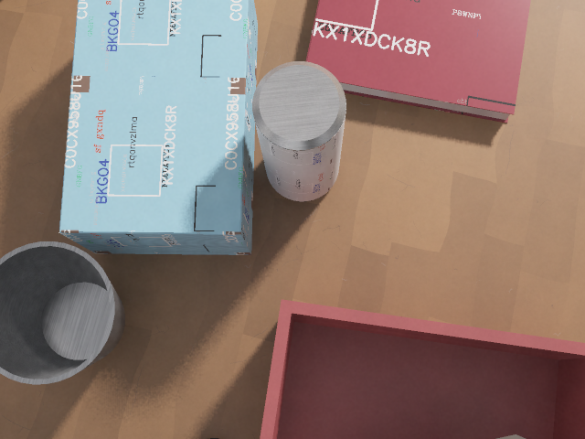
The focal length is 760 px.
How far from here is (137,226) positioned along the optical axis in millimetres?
466

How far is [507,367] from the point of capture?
0.519 m

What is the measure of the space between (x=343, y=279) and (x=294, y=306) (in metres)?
0.086

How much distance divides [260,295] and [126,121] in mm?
152

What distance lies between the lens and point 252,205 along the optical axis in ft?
1.798

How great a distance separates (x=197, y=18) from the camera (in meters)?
0.493

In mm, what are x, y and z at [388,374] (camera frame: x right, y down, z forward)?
(66, 107, 520)

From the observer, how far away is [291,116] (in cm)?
42.2

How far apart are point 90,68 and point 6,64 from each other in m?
0.125

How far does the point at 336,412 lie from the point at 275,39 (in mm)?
277

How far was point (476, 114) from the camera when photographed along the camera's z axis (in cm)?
55.8

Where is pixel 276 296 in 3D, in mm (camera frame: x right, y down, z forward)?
(-11, 54, 536)

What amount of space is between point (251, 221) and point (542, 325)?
21.8cm

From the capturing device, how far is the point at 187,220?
1.530ft

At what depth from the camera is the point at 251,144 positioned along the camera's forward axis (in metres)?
0.535

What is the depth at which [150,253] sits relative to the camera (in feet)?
1.779

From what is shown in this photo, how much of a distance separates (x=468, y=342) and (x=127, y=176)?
23.9cm

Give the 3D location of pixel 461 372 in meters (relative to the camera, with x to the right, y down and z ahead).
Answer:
(0.116, 0.106, 0.519)
